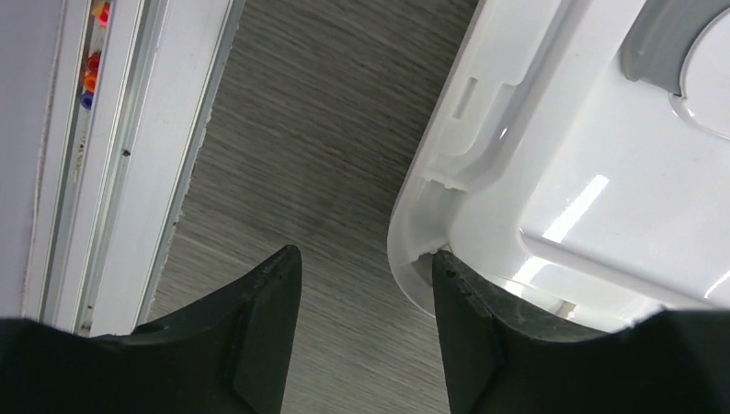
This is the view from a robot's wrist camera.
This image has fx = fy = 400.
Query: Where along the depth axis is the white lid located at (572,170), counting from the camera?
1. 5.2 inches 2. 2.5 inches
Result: 1
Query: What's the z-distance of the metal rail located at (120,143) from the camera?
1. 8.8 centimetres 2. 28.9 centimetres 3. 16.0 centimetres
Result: 3
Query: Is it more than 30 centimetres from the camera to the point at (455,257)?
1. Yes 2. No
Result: 2
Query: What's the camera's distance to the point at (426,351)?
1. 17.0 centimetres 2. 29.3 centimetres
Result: 1
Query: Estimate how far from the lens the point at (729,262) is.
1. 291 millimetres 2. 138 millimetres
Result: 2
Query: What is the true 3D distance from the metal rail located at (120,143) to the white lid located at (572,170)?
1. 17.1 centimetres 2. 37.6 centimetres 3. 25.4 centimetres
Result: 1
